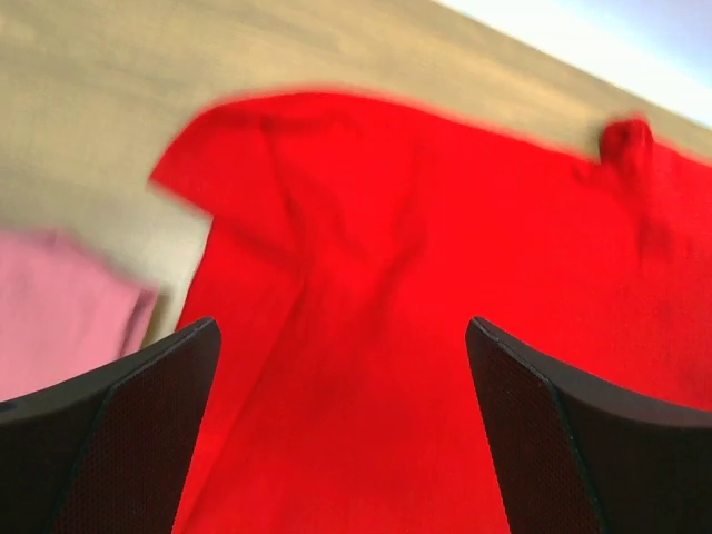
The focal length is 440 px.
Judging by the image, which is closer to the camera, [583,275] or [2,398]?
[2,398]

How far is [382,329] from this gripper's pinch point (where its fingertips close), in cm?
17.0

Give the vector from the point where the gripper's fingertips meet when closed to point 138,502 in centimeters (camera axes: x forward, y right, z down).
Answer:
(-5.4, -4.3, 3.2)

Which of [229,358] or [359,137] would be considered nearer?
[229,358]

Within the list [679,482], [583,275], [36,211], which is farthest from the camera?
[583,275]

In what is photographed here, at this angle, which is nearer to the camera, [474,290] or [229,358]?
[229,358]

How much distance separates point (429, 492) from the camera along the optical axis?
0.312 m

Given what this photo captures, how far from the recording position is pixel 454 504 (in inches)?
12.41

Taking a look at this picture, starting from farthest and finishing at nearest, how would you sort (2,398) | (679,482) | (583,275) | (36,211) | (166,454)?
(583,275) → (36,211) → (2,398) → (166,454) → (679,482)

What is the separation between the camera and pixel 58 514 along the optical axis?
72mm

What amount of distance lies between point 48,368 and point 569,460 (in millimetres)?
276

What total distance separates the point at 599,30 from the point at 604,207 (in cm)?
15.5

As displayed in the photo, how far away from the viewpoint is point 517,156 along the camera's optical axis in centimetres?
35.1

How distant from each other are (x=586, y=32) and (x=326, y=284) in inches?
12.42

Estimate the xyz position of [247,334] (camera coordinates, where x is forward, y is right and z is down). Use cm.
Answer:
(29.8, -7.6, 4.2)

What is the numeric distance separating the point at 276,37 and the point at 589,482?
1.123ft

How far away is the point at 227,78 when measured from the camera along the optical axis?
31.3cm

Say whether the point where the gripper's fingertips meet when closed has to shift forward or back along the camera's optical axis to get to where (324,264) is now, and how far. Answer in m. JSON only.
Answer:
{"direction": "forward", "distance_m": 0.163}

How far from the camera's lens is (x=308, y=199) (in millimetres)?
312

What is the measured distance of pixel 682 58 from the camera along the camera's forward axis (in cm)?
38.0

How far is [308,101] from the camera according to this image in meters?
0.322

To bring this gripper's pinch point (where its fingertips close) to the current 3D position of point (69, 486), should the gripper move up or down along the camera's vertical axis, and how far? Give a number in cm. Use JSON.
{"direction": "down", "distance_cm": 1.8}

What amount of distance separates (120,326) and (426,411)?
8.32 inches

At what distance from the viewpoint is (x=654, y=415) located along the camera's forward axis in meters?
0.067

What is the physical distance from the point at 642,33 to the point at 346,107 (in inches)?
10.56

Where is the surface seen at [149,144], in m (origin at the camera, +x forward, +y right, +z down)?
(0.299, -0.145, -0.089)

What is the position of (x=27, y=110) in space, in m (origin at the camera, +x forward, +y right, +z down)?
(0.286, -0.220, -0.107)
